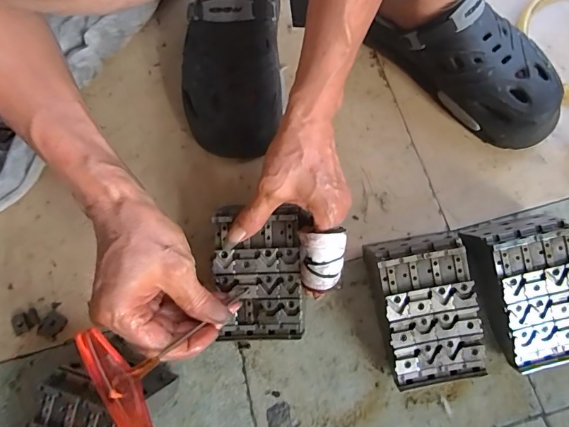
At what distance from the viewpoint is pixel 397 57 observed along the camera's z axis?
1.583 feet

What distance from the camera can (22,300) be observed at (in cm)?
46.5

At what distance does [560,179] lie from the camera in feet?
1.397

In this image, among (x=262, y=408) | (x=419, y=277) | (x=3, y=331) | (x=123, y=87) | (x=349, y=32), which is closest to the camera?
(x=349, y=32)

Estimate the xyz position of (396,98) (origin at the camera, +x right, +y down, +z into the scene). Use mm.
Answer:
(137, -141, 487)

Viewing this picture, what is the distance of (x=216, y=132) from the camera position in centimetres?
44.2

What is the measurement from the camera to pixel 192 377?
0.415 metres

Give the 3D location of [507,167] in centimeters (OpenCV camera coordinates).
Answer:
(25.0, -5.2, 43.6)

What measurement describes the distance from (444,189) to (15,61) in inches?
15.75

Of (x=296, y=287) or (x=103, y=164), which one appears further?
(x=296, y=287)

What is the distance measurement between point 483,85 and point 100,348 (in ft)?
1.330

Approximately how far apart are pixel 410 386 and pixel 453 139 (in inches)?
10.59

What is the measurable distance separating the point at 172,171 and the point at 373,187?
231 millimetres

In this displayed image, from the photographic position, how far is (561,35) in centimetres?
48.4

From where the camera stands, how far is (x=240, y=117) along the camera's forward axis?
1.438 ft

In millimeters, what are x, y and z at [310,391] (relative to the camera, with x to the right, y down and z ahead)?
(26, 162, 395)

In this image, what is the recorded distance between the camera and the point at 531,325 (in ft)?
1.149

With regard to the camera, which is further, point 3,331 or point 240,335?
point 3,331

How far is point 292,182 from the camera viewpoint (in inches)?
13.75

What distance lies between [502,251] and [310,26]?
0.826 feet

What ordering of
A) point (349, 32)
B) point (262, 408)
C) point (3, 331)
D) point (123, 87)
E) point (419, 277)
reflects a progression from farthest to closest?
point (123, 87)
point (3, 331)
point (262, 408)
point (419, 277)
point (349, 32)

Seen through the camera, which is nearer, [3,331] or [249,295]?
[249,295]

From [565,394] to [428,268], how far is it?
171 mm
